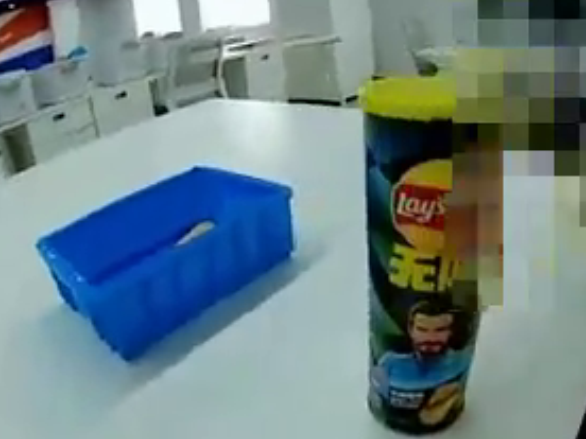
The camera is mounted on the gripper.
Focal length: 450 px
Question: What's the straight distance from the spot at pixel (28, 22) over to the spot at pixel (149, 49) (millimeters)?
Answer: 5191mm

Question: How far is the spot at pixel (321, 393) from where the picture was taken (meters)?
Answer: 0.303m

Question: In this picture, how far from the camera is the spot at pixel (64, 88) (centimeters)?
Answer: 219.2cm

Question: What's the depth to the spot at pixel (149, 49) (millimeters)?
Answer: 2558mm

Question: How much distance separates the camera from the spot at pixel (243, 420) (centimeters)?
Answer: 28.7cm

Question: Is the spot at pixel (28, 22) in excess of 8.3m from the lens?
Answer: No

